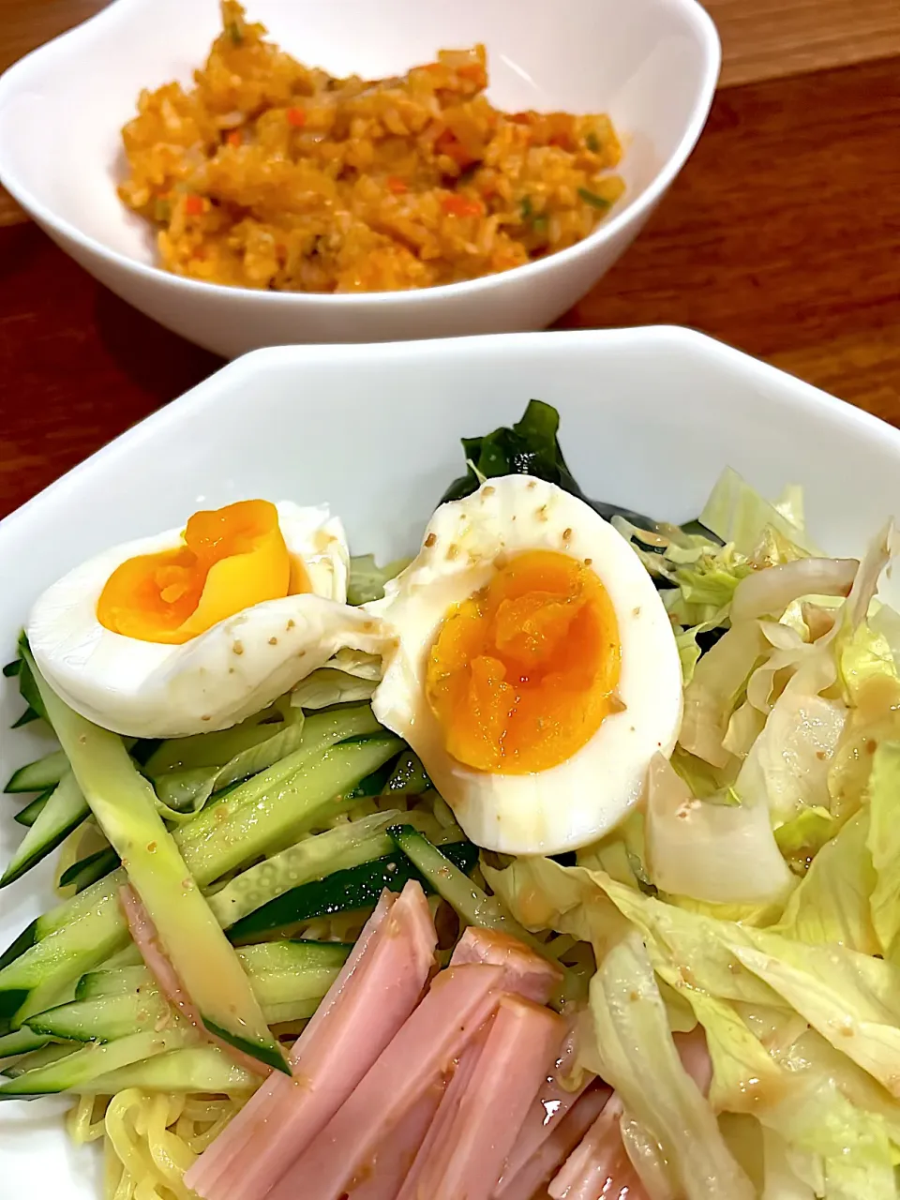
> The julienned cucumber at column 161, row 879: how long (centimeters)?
Roughly 6.8 cm.
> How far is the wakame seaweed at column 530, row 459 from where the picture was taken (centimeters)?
25.5 cm or so.
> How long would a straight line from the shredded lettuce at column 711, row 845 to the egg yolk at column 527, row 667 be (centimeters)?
About 3.6 cm, straight-line.
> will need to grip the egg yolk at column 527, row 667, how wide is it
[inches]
I'd put it at 1.1 in.
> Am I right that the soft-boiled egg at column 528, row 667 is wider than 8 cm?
no
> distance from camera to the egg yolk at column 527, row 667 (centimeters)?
Roughly 22.6 cm.
